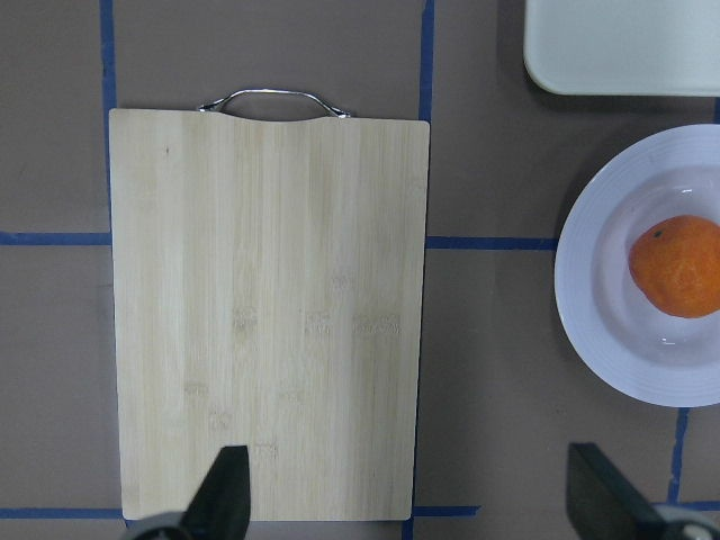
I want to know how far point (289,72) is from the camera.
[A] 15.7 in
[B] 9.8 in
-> [A]
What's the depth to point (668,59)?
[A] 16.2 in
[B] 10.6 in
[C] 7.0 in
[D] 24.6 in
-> [A]
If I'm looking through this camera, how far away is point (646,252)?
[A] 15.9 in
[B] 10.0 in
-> [A]
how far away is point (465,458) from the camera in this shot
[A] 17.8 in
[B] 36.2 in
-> [A]
